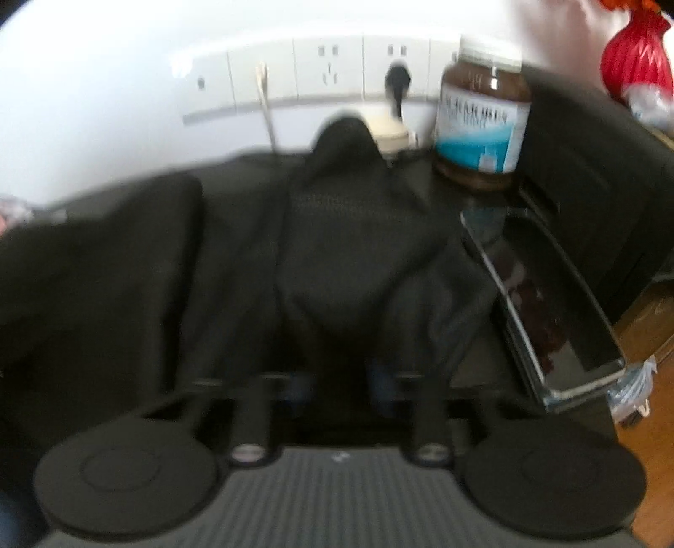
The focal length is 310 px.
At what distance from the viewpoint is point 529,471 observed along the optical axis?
0.042m

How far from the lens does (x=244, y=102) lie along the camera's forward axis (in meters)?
0.323

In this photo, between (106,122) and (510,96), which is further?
(106,122)

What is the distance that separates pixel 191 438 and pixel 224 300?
0.531 feet

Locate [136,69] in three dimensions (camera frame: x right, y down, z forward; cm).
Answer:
(-25.5, -26.0, 27.4)

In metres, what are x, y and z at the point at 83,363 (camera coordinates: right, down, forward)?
(-0.197, 0.069, 0.178)

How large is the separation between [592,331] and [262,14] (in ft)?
1.409

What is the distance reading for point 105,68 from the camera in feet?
0.855

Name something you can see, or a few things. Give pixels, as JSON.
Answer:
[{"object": "glass tray", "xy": [544, 304]}, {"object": "brown jar", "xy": [482, 114]}]

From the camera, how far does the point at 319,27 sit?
0.264 m

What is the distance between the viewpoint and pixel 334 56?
28.8 centimetres

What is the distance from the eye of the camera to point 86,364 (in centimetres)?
17.7

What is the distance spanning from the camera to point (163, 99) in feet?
1.012

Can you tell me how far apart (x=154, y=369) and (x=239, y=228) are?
0.450 ft

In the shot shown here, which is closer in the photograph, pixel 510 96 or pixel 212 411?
pixel 212 411

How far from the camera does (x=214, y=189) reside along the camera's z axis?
0.319 meters

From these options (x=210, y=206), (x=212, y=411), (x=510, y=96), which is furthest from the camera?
(x=210, y=206)

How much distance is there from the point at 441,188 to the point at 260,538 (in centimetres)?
32.0
